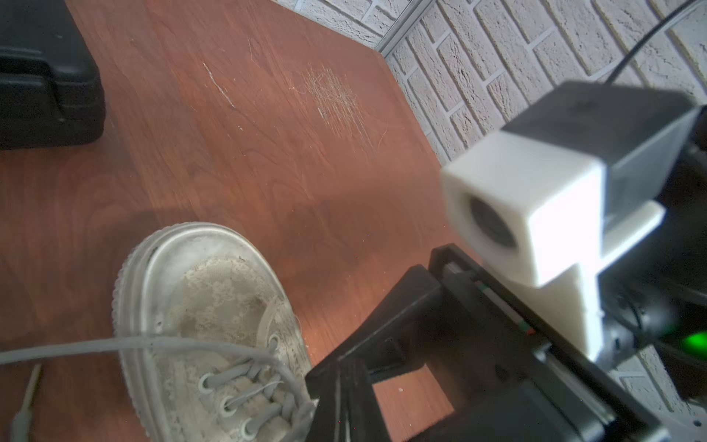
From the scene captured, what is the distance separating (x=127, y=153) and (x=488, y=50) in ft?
2.154

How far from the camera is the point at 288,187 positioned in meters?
0.272

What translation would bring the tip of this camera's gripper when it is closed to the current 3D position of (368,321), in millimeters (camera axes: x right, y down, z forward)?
(9, -9, 22)

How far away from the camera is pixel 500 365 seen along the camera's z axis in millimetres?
96

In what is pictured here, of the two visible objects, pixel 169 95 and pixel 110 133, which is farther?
pixel 169 95

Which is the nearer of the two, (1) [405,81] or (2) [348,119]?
(2) [348,119]

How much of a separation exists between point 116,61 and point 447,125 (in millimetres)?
613

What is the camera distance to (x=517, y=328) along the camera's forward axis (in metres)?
0.098

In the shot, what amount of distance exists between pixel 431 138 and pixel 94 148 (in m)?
0.641

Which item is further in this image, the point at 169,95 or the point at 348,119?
the point at 348,119

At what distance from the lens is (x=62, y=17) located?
14.1 cm

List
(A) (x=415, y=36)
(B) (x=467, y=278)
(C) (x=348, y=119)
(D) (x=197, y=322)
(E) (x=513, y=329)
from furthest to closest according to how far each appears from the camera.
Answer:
1. (A) (x=415, y=36)
2. (C) (x=348, y=119)
3. (D) (x=197, y=322)
4. (B) (x=467, y=278)
5. (E) (x=513, y=329)

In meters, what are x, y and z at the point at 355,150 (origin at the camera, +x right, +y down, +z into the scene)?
(0.011, -0.112, 0.386)

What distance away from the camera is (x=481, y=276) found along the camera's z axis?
0.118 m

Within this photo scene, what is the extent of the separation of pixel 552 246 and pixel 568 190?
1.4 cm

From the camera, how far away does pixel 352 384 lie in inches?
3.13

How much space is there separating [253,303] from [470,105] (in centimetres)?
62.3

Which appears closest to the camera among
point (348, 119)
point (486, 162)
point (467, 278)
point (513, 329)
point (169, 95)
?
point (486, 162)

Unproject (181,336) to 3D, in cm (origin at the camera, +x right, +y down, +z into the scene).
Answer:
(-8.9, 5.4, 13.2)

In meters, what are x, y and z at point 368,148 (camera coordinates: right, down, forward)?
(0.033, -0.123, 0.413)

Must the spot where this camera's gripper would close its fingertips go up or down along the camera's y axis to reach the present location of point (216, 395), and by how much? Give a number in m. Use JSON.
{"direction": "down", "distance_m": 0.030}

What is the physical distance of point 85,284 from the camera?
5.78 inches

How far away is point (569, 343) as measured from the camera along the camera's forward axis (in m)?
0.091

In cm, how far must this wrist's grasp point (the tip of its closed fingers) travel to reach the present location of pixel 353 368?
0.9

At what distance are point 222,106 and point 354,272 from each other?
0.220 metres

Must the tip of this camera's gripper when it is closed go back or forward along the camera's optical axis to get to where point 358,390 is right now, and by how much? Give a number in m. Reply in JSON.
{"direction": "back", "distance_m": 0.019}

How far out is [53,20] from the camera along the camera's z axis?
0.446ft
